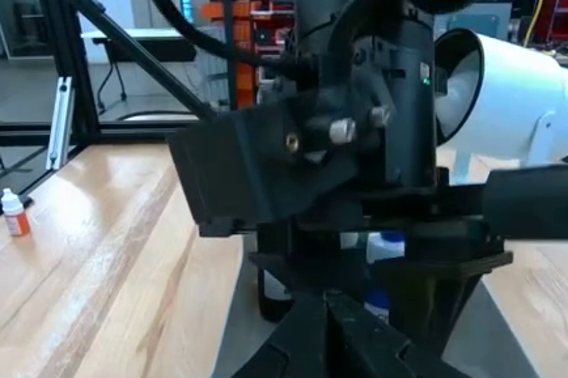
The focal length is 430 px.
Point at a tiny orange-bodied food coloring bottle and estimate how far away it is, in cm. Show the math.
Location: (16, 219)
Endpoints: (6, 189), (21, 234)
Apparent size = √((21 - 6)² + (234 - 189)²) = 47 px
Physical size ≈ 4.7 cm
Depth = focal length · physical size / apparent size = 430 · 4.7 / 47 = 43.0 cm
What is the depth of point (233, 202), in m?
0.132
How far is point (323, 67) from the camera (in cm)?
15.0
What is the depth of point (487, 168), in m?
0.572
